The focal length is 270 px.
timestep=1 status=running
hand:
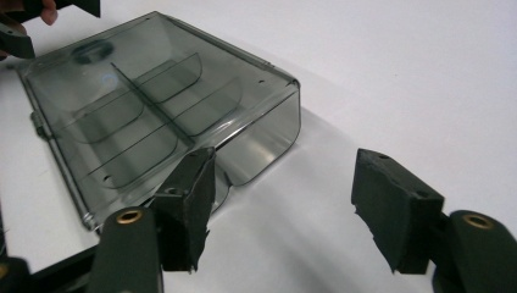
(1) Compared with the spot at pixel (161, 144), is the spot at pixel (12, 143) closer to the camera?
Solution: no
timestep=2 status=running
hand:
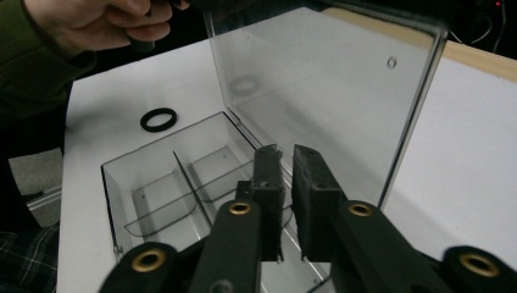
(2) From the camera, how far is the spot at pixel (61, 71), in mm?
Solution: 270 mm
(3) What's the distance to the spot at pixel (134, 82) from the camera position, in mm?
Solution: 446 mm
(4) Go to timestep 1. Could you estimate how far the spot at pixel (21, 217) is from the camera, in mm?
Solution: 179 mm
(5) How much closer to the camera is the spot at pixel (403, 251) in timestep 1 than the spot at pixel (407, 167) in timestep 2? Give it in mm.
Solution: 173 mm
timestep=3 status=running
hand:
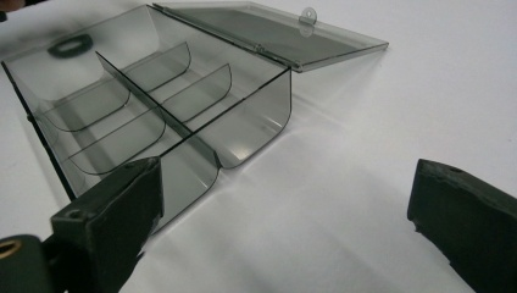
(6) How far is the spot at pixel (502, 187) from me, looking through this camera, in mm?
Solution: 135 mm
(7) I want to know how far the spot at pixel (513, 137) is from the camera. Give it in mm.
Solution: 154 mm
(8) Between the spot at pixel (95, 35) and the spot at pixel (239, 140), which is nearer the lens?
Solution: the spot at pixel (239, 140)
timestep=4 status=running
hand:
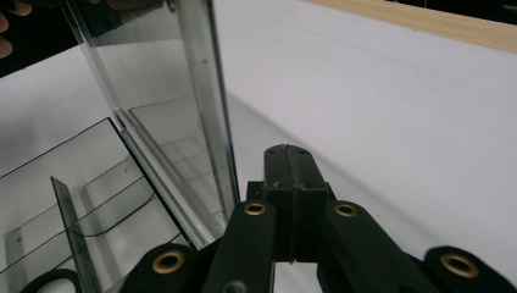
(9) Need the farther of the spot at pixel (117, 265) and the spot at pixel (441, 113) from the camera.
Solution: the spot at pixel (441, 113)
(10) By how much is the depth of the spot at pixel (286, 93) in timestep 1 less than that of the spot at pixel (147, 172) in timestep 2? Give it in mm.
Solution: 119 mm
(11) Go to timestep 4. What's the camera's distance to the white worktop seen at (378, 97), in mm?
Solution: 240 mm
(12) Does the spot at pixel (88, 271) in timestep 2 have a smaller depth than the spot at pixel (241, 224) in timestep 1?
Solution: no
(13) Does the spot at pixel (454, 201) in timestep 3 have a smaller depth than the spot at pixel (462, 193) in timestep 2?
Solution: yes
